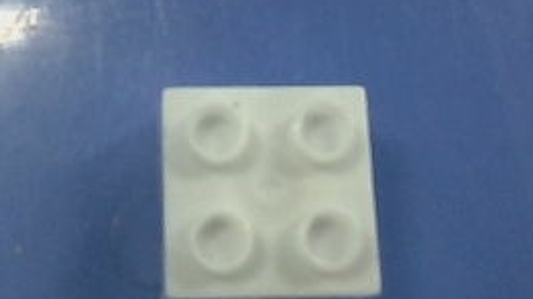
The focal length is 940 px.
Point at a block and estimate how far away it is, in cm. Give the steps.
Position in the image: (267, 182)
Endpoints: (268, 88), (272, 298)
Size in the image = sqrt((272 - 268)^2 + (298 - 88)^2) = 210 px
Actual size: about 3.1 cm
Distance from the camera = focal length * actual size / size in the image = 940 * 3.1 / 210 = 13.9 cm
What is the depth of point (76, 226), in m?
0.16
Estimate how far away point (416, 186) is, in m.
0.16
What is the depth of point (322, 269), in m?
0.14
